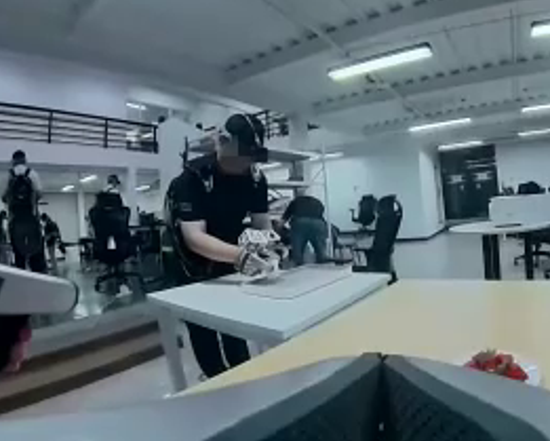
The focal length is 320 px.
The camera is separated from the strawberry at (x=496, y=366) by 0.37m.
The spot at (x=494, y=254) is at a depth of 2.35m.
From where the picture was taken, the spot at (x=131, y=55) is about 3.17m away.
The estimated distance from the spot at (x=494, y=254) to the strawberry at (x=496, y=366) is 2.53m.
